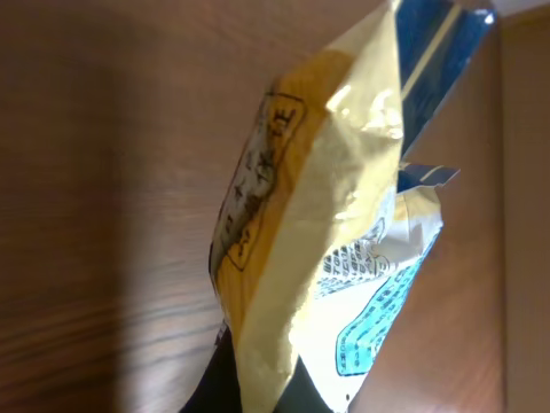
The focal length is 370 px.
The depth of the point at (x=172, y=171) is 18.8 centimetres.
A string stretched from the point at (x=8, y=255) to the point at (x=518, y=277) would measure 83.3 centimetres.
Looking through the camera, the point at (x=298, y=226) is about 6.8 centimetres away.
